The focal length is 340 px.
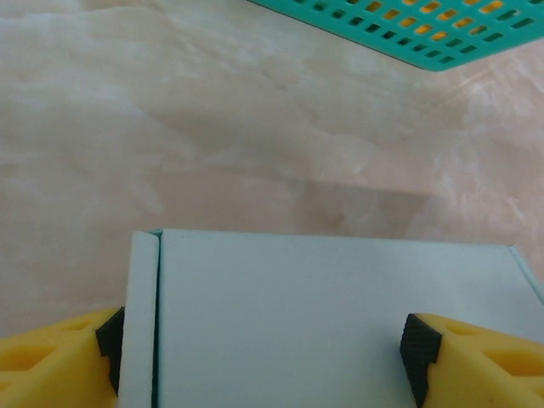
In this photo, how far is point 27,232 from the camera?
11.3cm

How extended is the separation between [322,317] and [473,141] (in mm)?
186

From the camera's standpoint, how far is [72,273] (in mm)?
116

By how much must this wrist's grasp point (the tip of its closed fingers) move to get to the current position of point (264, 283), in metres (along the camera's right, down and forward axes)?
(-0.001, -0.012, 0.003)

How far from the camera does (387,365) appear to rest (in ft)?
0.300

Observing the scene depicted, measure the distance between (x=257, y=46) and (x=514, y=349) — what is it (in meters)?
0.157

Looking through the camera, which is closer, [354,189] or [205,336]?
[205,336]

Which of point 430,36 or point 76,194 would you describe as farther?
point 430,36

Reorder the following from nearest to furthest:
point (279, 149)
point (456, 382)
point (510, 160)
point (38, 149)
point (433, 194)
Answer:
point (456, 382)
point (38, 149)
point (279, 149)
point (433, 194)
point (510, 160)

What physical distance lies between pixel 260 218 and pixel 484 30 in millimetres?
144

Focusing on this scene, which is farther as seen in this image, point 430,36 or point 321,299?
point 430,36

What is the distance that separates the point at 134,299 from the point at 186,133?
81 millimetres

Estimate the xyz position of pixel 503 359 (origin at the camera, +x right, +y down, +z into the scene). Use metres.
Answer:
(0.051, 0.033, 0.071)

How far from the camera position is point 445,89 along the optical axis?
0.217 m

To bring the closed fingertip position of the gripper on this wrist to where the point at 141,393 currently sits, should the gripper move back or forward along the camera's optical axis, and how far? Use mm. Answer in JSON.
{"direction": "back", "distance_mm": 23}

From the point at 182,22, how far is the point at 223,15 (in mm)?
22

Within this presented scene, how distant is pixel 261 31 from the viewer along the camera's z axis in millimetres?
170

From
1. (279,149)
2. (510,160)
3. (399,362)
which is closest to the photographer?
(399,362)

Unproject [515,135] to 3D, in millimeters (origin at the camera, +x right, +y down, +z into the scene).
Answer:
(179, -51, 237)

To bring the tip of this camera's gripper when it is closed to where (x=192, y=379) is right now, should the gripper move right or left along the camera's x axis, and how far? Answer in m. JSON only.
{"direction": "left", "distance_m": 0.018}

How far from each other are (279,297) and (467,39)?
168 mm

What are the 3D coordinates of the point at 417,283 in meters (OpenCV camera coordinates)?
(0.052, 0.026, 0.113)

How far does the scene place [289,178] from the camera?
157 millimetres

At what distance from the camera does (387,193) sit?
179 mm

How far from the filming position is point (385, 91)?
0.639ft

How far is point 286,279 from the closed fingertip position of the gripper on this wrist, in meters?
0.015

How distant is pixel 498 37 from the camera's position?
167mm
